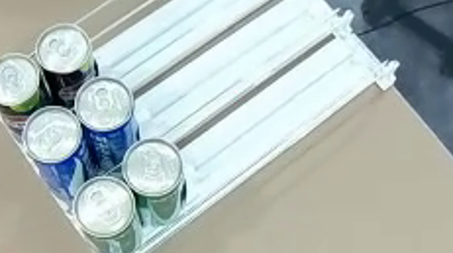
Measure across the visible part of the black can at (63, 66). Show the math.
Actual size ≈ 4.9 cm
Opposite edges: (44, 74), (93, 55)
Size in the image = √((93 − 44)² + (74 − 55)²) = 53 px
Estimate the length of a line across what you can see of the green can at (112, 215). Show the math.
Actual size ≈ 4.9 cm
Opposite edges: (86, 237), (131, 200)
Size in the image = √((131 − 86)² + (237 − 200)²) = 58 px
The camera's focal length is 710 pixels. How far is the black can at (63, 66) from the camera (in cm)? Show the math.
Distance from the camera = focal length × actual size / size in the image = 710 × 4.9 / 53 = 65.6 cm
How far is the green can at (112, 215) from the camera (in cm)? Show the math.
Distance from the camera = focal length × actual size / size in the image = 710 × 4.9 / 58 = 60.0 cm
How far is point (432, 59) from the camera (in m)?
1.836
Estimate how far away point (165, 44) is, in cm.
78.4
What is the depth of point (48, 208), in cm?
71.0
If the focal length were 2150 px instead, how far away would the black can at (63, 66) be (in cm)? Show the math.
Distance from the camera = focal length × actual size / size in the image = 2150 × 4.9 / 53 = 198.8 cm
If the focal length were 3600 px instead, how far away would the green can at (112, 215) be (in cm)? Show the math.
Distance from the camera = focal length × actual size / size in the image = 3600 × 4.9 / 58 = 304.1 cm
